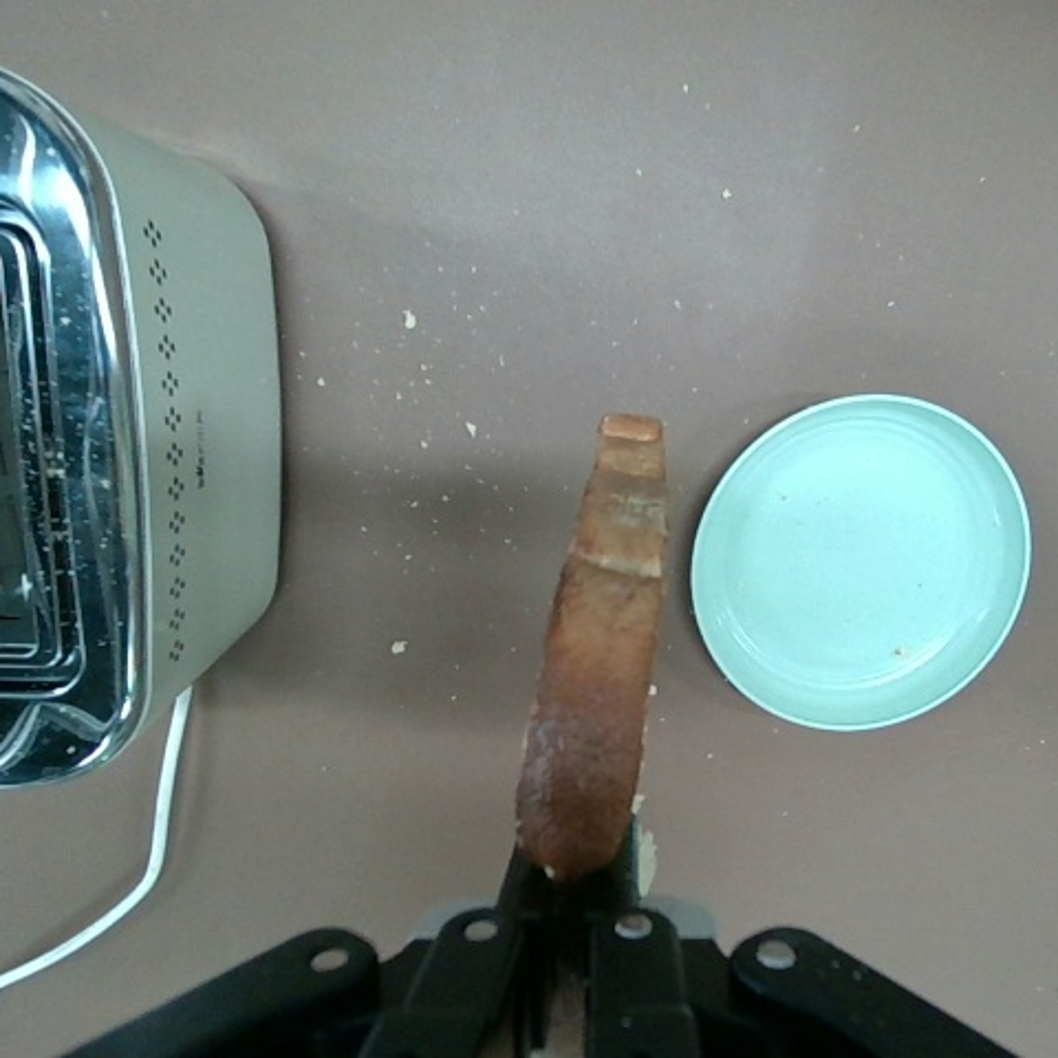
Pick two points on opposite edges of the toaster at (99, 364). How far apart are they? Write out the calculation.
True size ≈ 22.7 cm
Edge pixels: (99, 120), (99, 763)
Size in the image = 763 − 120 = 643 px
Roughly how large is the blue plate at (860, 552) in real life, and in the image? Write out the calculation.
True size ≈ 19.8 cm
Edge pixels: (693, 562), (1028, 562)
Size in the image = 1028 − 693 = 335 px
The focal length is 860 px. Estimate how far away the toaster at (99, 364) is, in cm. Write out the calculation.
Depth = focal length × true size ÷ size in the image = 860 × 22.7 ÷ 643 = 30.4 cm
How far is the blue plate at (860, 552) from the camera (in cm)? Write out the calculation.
Depth = focal length × true size ÷ size in the image = 860 × 19.8 ÷ 335 = 50.8 cm
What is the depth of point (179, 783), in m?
0.505
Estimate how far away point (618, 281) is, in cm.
45.8
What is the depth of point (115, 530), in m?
0.291
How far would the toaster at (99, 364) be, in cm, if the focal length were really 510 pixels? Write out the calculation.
Depth = focal length × true size ÷ size in the image = 510 × 22.7 ÷ 643 = 18.0 cm
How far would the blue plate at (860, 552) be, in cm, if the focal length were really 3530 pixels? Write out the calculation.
Depth = focal length × true size ÷ size in the image = 3530 × 19.8 ÷ 335 = 208.6 cm
